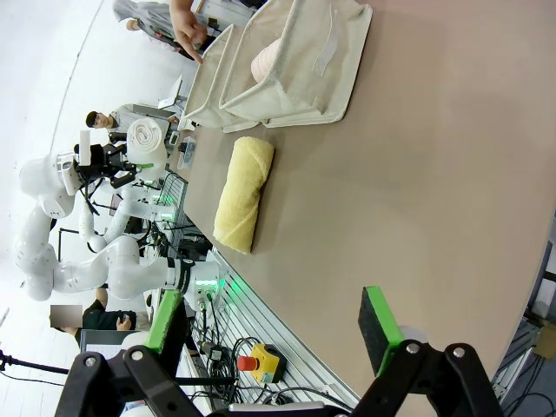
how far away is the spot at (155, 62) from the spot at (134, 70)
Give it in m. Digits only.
0.38
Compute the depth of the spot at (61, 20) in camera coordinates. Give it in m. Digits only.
3.38
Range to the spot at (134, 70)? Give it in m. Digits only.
4.26
